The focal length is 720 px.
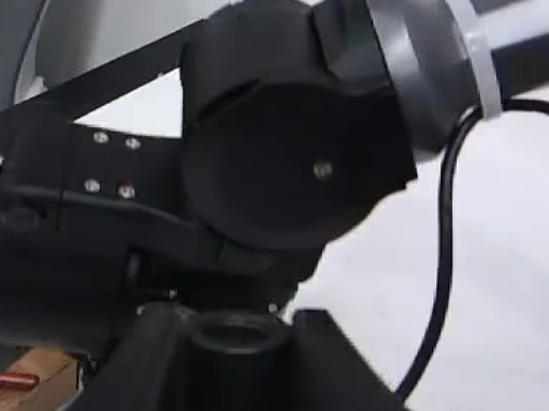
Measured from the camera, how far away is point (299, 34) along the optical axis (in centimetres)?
22.7

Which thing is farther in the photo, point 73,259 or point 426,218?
point 426,218

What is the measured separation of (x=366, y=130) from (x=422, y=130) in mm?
17

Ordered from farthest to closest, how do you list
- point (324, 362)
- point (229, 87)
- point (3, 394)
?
point (3, 394) → point (229, 87) → point (324, 362)

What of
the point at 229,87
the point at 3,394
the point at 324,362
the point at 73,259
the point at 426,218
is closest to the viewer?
the point at 324,362

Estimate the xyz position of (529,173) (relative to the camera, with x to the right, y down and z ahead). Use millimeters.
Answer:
(248, -32, 728)

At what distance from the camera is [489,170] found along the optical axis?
0.722m

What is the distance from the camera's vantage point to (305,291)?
1.819 ft

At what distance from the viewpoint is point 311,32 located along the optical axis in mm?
230

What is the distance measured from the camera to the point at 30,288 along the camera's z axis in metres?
0.237

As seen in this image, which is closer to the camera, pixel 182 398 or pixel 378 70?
pixel 182 398

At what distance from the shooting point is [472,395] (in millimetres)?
506

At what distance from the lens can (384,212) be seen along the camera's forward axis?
64.5 centimetres

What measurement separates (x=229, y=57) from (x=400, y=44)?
52 millimetres

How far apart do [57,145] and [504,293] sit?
43.4 centimetres

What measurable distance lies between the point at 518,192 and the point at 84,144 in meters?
0.536

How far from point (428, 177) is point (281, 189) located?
492mm

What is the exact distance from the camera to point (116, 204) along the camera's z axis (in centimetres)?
23.6

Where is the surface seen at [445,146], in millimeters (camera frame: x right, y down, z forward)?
(54, -19, 233)

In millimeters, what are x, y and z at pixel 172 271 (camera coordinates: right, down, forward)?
(-36, 23, 251)

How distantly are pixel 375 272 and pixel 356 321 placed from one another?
5.7 centimetres

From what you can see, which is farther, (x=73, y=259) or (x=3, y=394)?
(x=3, y=394)

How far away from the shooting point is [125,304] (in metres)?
0.247
